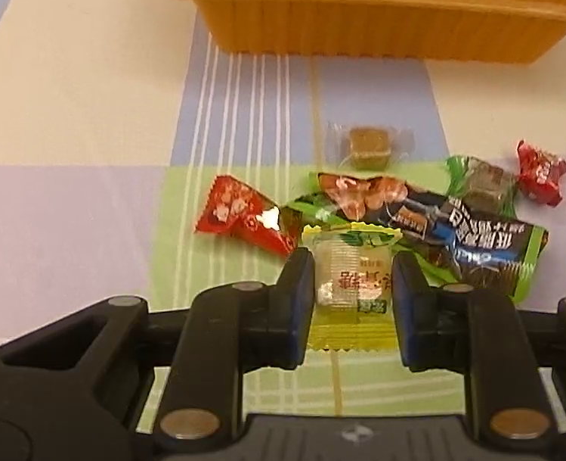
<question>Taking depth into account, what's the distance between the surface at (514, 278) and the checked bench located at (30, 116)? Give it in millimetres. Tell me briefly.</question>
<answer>About 272 mm, straight-line.</answer>
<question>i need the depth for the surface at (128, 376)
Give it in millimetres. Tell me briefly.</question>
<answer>Around 88 mm.</answer>
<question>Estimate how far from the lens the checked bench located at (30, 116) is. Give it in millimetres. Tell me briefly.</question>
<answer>304 mm.</answer>
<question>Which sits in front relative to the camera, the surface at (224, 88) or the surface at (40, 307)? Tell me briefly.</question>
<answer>That's the surface at (40, 307).</answer>
